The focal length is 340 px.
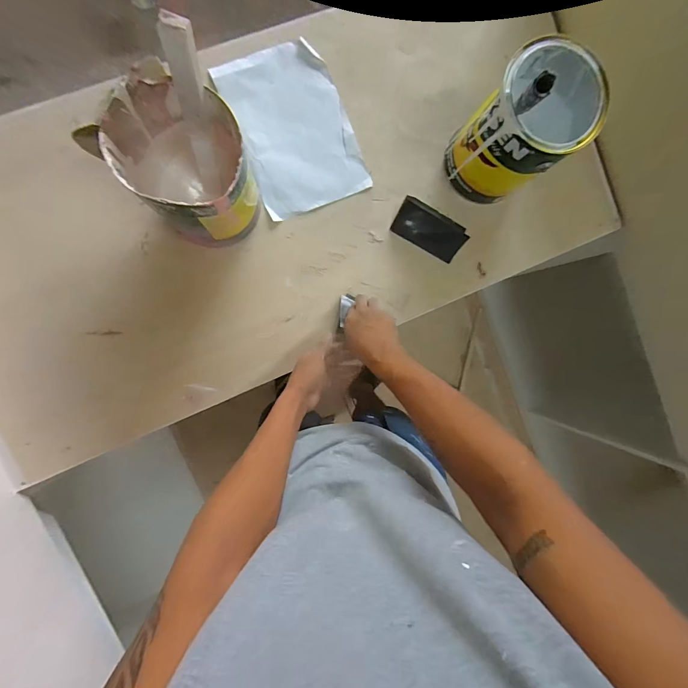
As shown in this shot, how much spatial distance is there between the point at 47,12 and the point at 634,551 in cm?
303.3

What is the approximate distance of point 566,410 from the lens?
1.226 m

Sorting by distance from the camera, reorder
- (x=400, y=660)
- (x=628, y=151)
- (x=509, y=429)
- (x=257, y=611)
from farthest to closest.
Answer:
1. (x=509, y=429)
2. (x=628, y=151)
3. (x=257, y=611)
4. (x=400, y=660)

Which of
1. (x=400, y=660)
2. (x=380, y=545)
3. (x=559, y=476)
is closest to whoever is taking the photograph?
(x=400, y=660)

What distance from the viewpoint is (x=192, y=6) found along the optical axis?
1369mm

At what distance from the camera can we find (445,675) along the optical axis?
20.3 centimetres

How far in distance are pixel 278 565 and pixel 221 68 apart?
77.4cm

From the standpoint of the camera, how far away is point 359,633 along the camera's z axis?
0.776 feet

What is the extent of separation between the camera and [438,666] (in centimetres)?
21.0

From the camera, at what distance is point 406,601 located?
259mm

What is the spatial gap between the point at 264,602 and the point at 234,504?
0.127m

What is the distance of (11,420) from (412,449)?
69.4 cm

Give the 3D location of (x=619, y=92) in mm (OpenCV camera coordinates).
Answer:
(552, -502, 681)

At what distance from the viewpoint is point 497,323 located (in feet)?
4.615

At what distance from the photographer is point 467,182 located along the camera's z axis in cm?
66.7

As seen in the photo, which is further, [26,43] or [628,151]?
[26,43]

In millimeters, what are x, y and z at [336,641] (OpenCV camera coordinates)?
(-5, 200, 228)

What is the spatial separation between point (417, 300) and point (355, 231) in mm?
183

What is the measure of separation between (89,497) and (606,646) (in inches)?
31.75

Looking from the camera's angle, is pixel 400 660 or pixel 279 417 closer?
pixel 400 660

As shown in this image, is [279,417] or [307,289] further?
[307,289]

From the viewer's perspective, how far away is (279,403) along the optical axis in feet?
1.685

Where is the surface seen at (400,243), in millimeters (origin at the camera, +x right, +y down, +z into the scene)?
(113, -199, 678)
